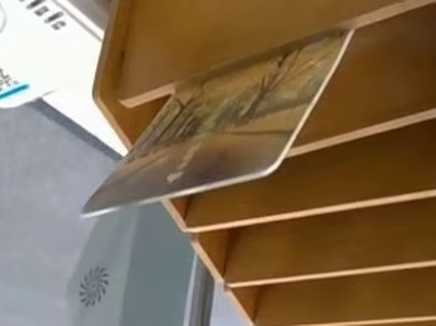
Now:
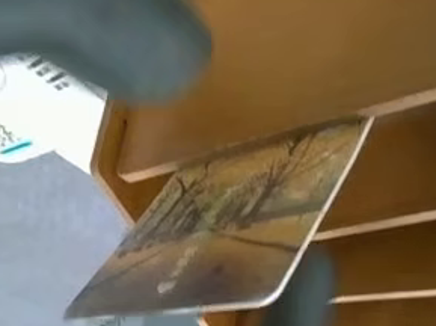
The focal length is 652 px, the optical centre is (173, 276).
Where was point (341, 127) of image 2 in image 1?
[324, 40]
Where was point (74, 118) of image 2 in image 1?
[70, 58]
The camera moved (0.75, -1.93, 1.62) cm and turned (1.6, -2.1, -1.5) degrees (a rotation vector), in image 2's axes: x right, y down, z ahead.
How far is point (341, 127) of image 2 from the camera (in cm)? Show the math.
Match in image 1: (324, 40)
Lens distortion: small
Corrected for the turn = (324, 40) rotated by (-1.6, 2.1, 1.5) degrees = (354, 63)
Parallax in y = 63 − 127 = -64 px
Pixels from centre = 63 − 276 = -213 px
Depth = (focal length × move down − pixels from centre × move ahead) / parallax = (652 × (-1.93) − (-213) × 1.62) / (-64) = (-1258.36 − (-345.06)) / (-64) = -913.3 / (-64) = 14.3 cm
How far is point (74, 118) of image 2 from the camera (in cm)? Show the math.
Match in image 1: (70, 58)
Lens distortion: small
Corrected for the turn = (70, 58) rotated by (-1.6, 2.1, 1.5) degrees = (101, 77)
Parallax in y = 77 − 118 = -41 px
Pixels from centre = 77 − 276 = -199 px
Depth = (focal length × move down − pixels from centre × move ahead) / parallax = (652 × (-1.93) − (-199) × 1.62) / (-41) = (-1258.36 − (-322.38)) / (-41) = -935.98 / (-41) = 22.8 cm
